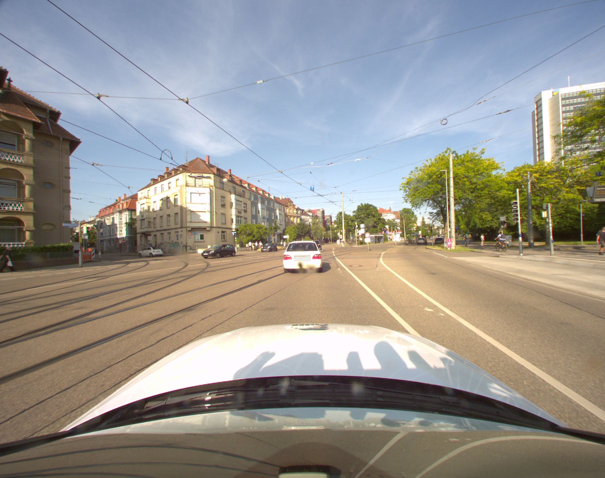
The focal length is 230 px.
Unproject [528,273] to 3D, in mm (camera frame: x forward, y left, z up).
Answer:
(8611, -8421, -1352)

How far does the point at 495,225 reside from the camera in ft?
141

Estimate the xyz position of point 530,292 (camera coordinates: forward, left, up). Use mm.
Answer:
(6035, -5966, -1448)

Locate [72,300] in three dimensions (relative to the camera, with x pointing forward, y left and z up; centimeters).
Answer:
(631, 653, -173)

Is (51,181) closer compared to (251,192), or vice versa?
(51,181)

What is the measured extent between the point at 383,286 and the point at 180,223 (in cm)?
4176

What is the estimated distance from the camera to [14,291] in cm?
803

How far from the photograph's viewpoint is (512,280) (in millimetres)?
7595

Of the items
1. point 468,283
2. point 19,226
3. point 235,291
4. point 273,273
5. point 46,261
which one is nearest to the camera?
point 235,291

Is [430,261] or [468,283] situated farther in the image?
[430,261]

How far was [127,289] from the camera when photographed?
768 centimetres

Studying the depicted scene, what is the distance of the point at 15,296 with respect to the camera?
23.7 ft

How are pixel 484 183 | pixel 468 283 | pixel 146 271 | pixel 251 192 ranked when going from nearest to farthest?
1. pixel 468 283
2. pixel 146 271
3. pixel 484 183
4. pixel 251 192

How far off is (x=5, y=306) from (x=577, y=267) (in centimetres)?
1899

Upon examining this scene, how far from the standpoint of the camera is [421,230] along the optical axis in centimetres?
7992

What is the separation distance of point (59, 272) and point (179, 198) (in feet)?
93.1

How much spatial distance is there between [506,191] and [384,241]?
47.4m

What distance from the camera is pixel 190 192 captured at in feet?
131

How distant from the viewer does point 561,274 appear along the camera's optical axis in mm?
7988

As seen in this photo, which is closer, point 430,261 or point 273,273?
point 273,273

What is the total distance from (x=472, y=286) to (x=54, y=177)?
34.1m

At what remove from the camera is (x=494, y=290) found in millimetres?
6301

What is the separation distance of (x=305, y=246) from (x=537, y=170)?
32.4 metres
